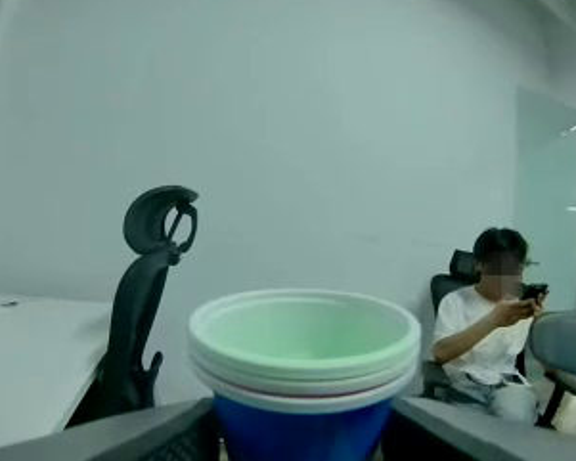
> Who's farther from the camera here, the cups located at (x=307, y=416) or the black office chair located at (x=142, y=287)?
The black office chair is the farther one.
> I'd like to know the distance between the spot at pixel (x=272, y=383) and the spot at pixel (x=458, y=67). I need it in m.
Approximately 2.105 m.
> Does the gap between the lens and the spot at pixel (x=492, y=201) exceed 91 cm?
yes
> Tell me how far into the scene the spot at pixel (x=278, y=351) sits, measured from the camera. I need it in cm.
It's roughly 9.3 cm from the lens.
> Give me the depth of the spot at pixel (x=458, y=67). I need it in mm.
About 1536 mm.
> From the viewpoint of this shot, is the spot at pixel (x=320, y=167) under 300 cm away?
yes
